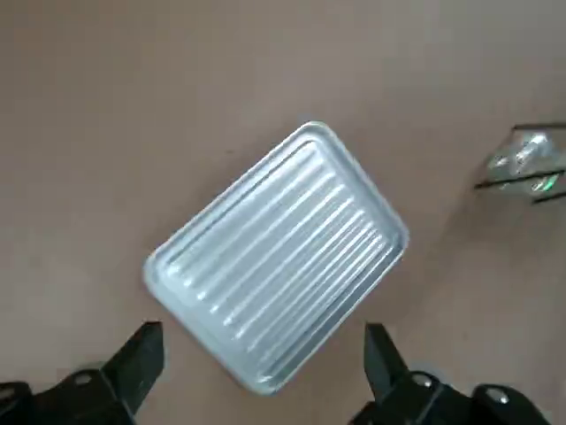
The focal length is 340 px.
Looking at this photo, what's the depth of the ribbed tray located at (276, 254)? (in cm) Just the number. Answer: 38.5
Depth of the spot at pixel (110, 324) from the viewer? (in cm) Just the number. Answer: 33.4
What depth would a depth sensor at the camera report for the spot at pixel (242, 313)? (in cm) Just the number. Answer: 37.2
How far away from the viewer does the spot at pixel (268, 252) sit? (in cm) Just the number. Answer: 38.2
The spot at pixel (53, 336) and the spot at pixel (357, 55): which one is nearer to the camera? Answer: spot at pixel (53, 336)
